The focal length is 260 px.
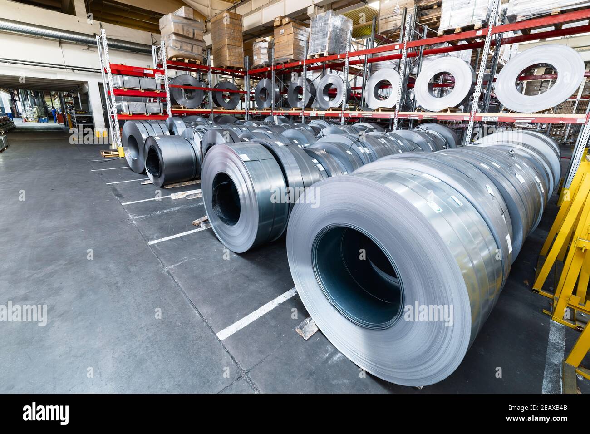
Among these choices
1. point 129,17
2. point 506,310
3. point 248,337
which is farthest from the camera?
point 129,17

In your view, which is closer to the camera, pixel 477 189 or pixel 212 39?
pixel 477 189

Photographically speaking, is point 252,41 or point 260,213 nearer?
point 260,213

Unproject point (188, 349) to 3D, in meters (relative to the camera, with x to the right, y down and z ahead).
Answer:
(-0.72, 0.89, 1.78)

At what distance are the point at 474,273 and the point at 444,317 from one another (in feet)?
0.78

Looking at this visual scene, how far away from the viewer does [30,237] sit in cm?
321

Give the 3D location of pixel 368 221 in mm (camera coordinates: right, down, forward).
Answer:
(388, 23, 1386)

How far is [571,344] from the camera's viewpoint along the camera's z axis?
1914mm

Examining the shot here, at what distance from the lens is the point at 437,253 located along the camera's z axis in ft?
3.76

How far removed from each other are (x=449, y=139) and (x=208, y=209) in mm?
6492

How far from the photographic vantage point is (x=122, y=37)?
45.0 feet

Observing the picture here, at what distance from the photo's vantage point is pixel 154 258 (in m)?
2.86

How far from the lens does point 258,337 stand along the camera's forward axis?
190 cm

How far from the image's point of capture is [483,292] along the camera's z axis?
3.98ft

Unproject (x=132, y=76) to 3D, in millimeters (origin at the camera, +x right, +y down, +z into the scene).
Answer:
(-6107, -5287, 9914)

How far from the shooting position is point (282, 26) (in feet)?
29.5

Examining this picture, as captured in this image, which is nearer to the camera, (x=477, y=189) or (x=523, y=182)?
(x=477, y=189)

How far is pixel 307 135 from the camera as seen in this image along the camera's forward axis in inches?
218

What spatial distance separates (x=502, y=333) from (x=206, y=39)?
18015 mm

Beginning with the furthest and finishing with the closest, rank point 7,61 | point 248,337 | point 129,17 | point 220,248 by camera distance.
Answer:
point 129,17
point 7,61
point 220,248
point 248,337

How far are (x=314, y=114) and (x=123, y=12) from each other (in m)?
14.7

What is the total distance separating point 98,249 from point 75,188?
3.09 m

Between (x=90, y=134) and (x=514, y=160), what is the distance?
17384 mm
